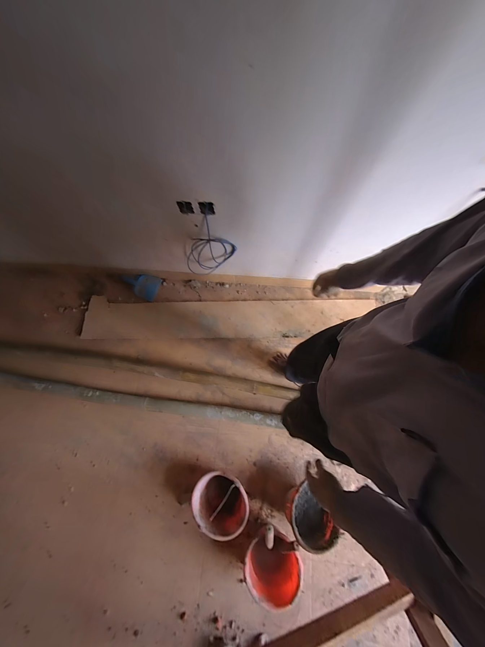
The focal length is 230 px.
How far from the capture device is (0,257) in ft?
4.585

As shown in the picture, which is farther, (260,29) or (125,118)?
(125,118)

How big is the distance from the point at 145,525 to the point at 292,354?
1099 millimetres

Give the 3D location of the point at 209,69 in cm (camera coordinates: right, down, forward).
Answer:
(-6.3, -48.9, 43.8)

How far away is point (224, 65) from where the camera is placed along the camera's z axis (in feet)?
1.365

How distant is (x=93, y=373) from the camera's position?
4.394 ft

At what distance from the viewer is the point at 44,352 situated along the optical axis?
1.329m

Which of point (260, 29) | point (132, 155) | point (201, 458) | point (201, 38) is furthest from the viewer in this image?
point (201, 458)

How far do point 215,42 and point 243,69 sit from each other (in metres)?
0.059

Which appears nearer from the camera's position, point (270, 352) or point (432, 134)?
point (432, 134)

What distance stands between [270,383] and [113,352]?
0.931m

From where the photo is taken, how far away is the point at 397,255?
0.418 meters

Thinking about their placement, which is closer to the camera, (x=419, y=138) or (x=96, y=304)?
(x=419, y=138)

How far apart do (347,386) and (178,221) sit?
93.3cm

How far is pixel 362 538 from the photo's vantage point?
41.2cm

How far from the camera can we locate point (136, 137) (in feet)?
2.166

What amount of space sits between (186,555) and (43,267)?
1899mm

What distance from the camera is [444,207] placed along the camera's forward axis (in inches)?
30.74

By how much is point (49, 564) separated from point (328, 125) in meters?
2.019

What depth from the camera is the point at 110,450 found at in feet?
3.945

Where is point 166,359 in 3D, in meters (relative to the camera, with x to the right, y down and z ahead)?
(-0.448, 0.211, 1.334)

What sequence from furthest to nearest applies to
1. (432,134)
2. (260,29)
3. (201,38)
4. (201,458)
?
(201,458) → (432,134) → (201,38) → (260,29)

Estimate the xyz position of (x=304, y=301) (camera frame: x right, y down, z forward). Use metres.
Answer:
(0.382, -0.136, 1.394)
